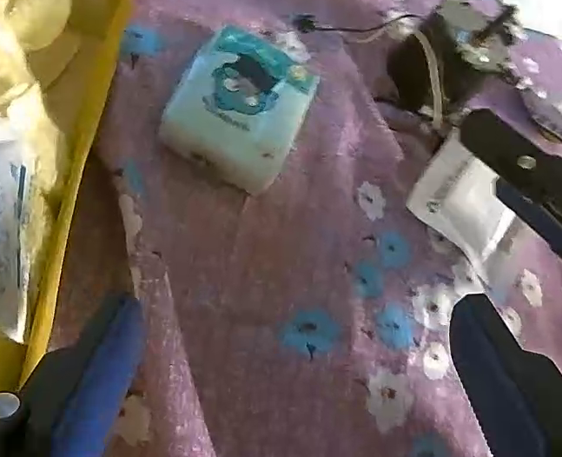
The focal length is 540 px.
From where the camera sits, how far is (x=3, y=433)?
0.071 m

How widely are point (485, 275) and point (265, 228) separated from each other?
0.410ft

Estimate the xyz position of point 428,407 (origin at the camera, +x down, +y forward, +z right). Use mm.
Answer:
(80, 221, 64)

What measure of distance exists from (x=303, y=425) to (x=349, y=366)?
0.033 metres

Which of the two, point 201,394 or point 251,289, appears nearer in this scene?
point 201,394

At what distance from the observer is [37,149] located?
0.145 m

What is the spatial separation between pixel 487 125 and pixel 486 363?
12.4 cm

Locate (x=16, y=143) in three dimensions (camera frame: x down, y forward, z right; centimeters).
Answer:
(-2.2, 13.3, -7.3)

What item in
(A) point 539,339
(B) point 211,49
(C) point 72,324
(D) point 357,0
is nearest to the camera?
(C) point 72,324

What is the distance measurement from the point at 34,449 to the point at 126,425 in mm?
106

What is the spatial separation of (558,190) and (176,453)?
5.58 inches

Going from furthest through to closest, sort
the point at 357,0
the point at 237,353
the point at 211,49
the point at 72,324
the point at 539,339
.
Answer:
the point at 357,0 → the point at 539,339 → the point at 211,49 → the point at 237,353 → the point at 72,324

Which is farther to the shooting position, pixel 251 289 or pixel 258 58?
pixel 258 58

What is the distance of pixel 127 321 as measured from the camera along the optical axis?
4.12 inches

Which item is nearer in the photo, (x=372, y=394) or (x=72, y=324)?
(x=72, y=324)

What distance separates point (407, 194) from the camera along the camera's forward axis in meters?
0.266

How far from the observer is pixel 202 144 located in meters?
0.213

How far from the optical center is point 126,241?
0.180 metres

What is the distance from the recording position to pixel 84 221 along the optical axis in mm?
191

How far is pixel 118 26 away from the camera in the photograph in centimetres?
18.9

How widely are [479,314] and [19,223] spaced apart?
0.357ft

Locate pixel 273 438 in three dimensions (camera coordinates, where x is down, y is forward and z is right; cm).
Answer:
(7.8, 18.8, -0.3)

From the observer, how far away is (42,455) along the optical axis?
70 millimetres
